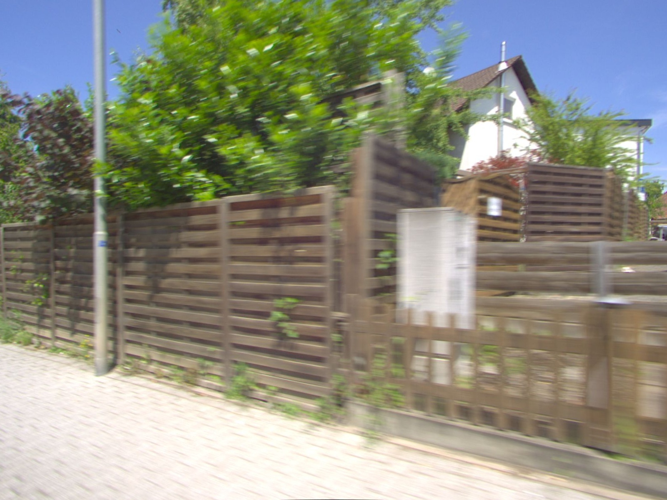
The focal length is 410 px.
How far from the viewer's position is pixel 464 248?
337 centimetres

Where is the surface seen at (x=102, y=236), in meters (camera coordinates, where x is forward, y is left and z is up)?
(4.63, 2.62, 0.14)

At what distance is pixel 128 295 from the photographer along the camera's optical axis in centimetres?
476

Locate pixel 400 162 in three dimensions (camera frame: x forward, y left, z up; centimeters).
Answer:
(384, -62, 78)

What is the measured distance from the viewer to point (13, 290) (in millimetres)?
6688

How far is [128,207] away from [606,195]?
773cm

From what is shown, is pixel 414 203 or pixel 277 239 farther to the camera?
pixel 414 203

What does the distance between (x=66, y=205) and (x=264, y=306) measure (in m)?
3.19

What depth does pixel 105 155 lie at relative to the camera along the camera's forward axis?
468 cm

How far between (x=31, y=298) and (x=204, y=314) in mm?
3654

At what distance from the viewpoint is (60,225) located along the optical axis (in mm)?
5747

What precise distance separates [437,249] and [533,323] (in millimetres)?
1910

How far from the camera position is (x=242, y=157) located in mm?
4085

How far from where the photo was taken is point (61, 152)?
4.81m

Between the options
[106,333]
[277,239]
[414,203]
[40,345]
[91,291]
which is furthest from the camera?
[40,345]

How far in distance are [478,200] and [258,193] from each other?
10.1 feet

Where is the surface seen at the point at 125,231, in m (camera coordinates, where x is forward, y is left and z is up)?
(4.85, 2.47, 0.21)

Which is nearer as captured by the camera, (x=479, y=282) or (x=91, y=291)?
(x=479, y=282)

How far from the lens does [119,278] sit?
4890mm

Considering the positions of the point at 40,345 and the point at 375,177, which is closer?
the point at 375,177

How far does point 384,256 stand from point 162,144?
8.37 ft

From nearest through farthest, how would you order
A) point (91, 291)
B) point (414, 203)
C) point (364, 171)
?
1. point (364, 171)
2. point (414, 203)
3. point (91, 291)

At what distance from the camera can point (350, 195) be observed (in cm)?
362
